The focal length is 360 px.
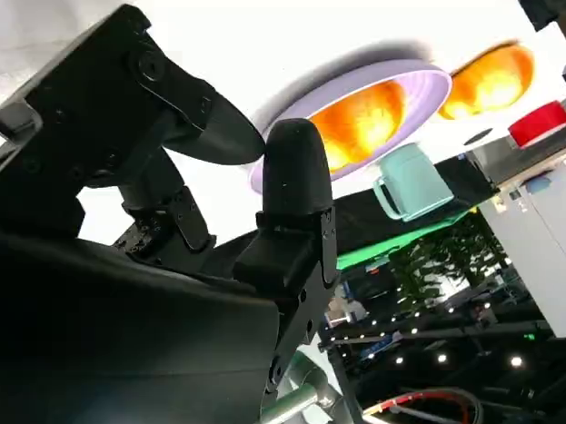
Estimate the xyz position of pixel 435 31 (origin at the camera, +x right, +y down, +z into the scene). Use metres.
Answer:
(0.113, -0.134, 0.261)

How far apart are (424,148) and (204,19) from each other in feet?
1.584

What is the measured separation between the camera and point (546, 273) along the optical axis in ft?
7.805

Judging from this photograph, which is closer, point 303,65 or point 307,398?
point 303,65

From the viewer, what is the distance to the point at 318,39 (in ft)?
0.703

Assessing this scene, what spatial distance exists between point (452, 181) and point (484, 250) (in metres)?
2.782

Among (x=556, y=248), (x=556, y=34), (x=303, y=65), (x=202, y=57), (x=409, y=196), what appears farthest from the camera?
(x=556, y=248)

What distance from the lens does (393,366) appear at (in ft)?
13.140

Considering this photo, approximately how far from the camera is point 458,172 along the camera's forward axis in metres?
1.102

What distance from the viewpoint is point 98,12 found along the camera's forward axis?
14.3cm

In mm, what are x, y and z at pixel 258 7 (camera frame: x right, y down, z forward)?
(-12, -101, 175)

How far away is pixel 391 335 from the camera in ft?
13.168

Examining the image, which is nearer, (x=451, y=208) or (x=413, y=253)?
(x=451, y=208)

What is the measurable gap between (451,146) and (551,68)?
0.202m

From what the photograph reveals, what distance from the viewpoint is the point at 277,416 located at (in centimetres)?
119.8

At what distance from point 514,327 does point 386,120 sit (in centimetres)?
385.0

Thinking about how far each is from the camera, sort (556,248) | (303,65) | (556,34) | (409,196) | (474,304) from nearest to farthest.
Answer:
1. (303,65)
2. (556,34)
3. (409,196)
4. (556,248)
5. (474,304)

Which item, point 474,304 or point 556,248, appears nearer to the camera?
point 556,248

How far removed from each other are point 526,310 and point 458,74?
12.319ft

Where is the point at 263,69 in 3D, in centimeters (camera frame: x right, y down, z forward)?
(-1.2, -8.8, 21.8)

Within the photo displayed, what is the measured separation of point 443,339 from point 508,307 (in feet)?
2.333

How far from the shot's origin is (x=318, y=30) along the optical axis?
0.679 feet

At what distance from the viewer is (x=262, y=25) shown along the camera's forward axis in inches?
7.31
